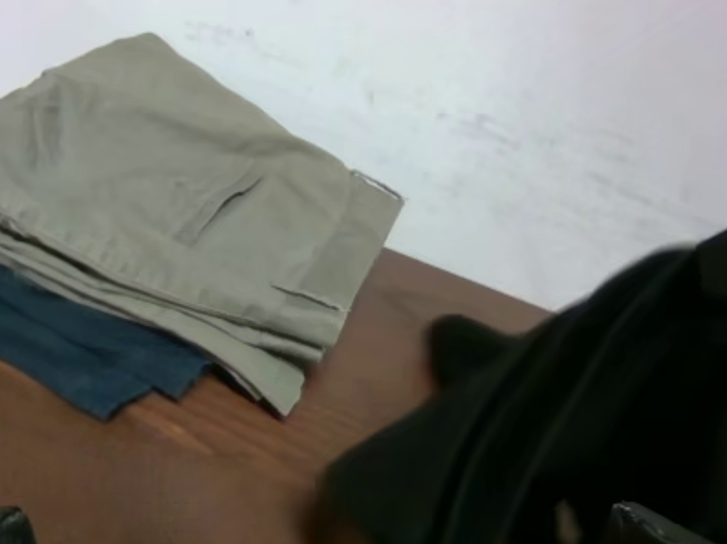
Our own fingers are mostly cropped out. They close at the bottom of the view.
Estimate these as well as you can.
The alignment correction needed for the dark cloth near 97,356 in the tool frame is 11.8 cm to the left and 8.2 cm down.
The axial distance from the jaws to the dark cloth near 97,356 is 20.8 cm.
